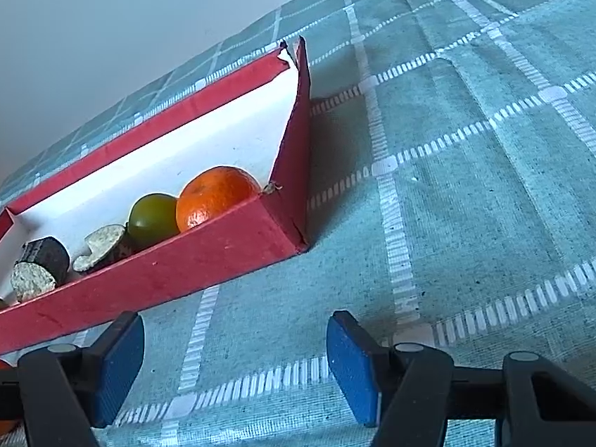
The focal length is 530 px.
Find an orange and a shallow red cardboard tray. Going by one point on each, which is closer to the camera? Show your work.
Orange: pixel (215, 189), depth ≈ 25.0 cm
Shallow red cardboard tray: pixel (262, 231), depth ≈ 22.3 cm
Compare the depths: 22.3 < 25.0
Answer: shallow red cardboard tray
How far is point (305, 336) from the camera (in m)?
0.18
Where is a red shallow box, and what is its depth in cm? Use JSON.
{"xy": [247, 120], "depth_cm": 38.5}
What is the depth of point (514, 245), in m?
0.16
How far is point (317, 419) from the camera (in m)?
0.15
